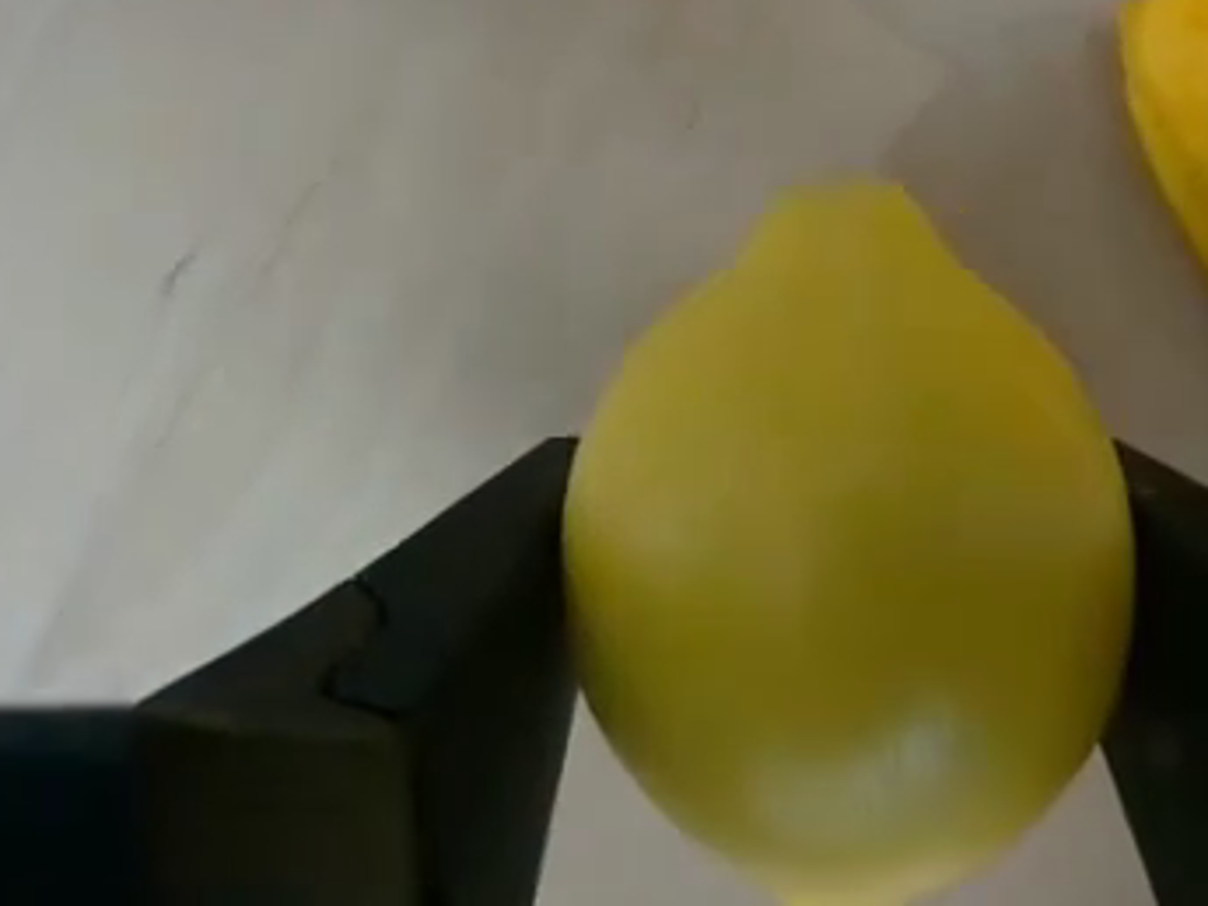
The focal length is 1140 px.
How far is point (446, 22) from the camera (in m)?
0.110
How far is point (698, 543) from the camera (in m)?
0.068
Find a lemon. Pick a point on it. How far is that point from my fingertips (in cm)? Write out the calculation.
Where the fingertips would meet: pixel (795, 492), depth ≈ 11.0 cm
Lemon: pixel (845, 515), depth ≈ 6.7 cm
Forward = object depth − fingertip depth = 6.7 − 11.0 = -4.3 cm
Right of the fingertips ≈ -0.1 cm
Down from the fingertips ≈ -0.6 cm
Straight-line distance = √(forward² + right² + down²) = √((-4.3)² + (-0.1)² + (-0.6)²) = 4.3 cm
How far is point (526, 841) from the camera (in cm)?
8.7
